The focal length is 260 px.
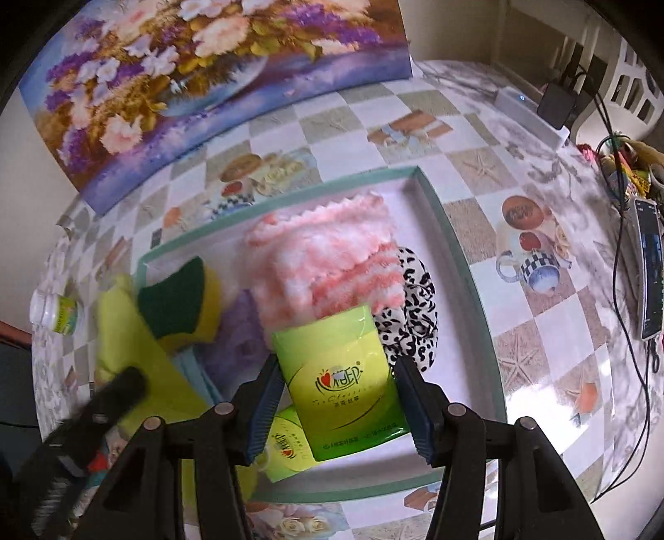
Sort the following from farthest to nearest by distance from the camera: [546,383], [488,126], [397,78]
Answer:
[397,78]
[488,126]
[546,383]

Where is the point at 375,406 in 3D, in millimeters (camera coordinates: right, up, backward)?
(17, -48, -100)

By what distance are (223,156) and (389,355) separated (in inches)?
12.06

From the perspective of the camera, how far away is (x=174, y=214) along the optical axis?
10.22 inches

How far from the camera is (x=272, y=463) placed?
0.477 feet

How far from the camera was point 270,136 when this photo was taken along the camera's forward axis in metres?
0.268

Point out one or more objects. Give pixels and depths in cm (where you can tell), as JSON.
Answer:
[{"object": "flower painting", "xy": [199, 71]}, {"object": "purple cloth", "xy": [241, 332], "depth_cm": 17.7}, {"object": "green-and-yellow sponge", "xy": [183, 299], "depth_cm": 17.5}, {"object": "green tissue pack", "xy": [340, 378], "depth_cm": 10.3}, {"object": "pink fluffy towel", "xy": [328, 254], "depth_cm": 15.0}, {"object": "phone", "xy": [650, 270]}]

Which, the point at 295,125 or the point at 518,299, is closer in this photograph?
the point at 518,299

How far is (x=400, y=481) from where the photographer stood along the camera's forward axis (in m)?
0.138

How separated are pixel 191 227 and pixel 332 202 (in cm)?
16.7

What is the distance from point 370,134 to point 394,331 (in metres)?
0.219

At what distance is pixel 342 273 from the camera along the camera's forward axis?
0.536 ft

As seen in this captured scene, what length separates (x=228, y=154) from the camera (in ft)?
0.894

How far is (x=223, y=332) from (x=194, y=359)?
31mm

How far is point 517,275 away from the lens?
18.0 centimetres

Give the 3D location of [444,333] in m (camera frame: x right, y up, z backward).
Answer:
(0.080, -0.031, -0.176)

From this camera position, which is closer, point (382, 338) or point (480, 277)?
point (382, 338)

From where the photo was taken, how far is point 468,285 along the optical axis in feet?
0.533
